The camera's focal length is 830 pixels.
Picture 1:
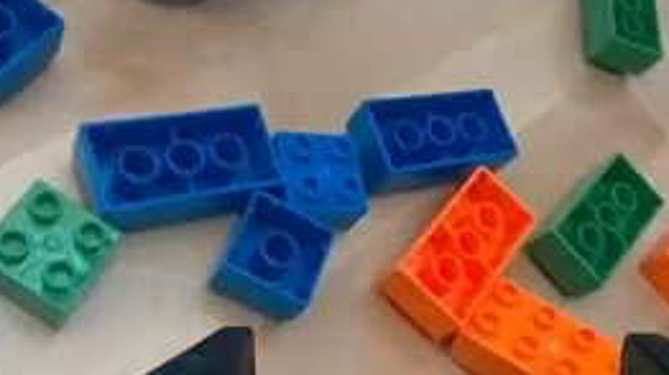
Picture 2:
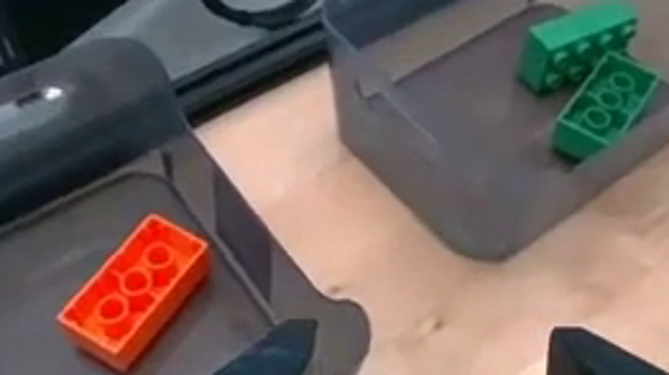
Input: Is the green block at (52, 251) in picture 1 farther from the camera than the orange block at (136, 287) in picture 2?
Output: No
